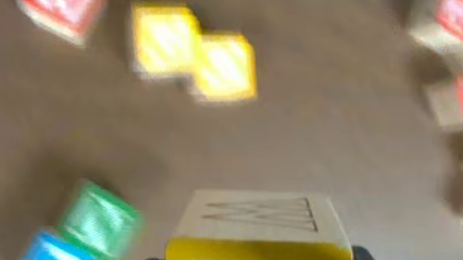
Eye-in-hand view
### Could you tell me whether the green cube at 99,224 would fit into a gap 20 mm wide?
No.

